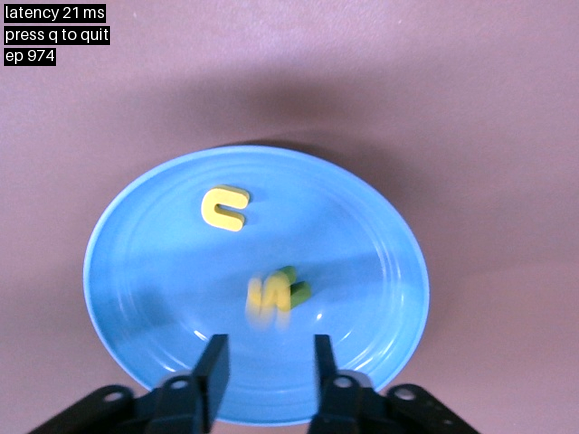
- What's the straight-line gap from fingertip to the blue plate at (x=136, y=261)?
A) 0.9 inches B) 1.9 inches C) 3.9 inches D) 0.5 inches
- C) 3.9 inches
